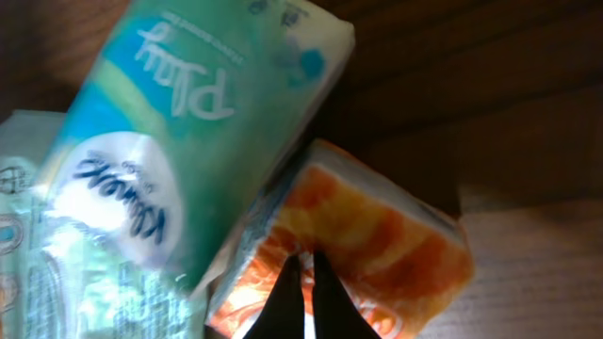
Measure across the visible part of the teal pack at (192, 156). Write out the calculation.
Actual size ≈ 4.9 cm
Edges: (79, 92), (256, 193)
Size in pixels = √((256 - 79)² + (193 - 92)²) = 204 px
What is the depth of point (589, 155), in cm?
8.1
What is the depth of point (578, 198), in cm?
8.4
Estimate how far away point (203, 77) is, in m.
0.066
